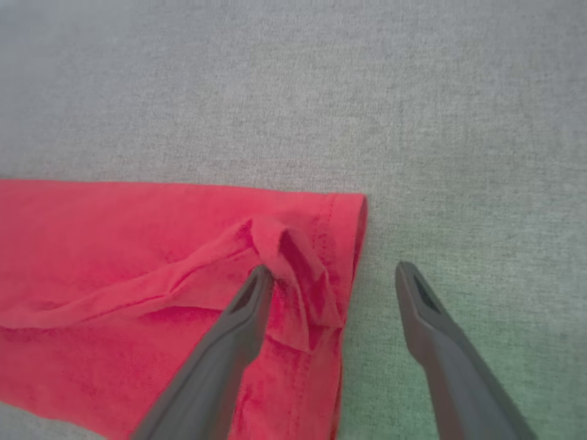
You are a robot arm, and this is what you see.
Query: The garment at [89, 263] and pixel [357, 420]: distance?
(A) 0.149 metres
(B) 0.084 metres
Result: A
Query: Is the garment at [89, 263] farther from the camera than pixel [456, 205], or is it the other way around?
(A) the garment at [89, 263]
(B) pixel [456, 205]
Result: A
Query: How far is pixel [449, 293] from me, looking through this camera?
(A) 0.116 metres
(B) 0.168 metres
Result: A
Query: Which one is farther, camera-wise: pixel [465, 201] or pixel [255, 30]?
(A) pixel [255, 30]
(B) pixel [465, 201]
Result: A
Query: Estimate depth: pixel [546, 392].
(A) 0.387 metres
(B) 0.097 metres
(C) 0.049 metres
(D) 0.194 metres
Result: B
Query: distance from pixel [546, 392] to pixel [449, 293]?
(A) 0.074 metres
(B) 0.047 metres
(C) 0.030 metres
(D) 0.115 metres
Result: B
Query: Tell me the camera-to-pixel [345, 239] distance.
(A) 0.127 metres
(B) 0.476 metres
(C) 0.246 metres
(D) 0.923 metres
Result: A
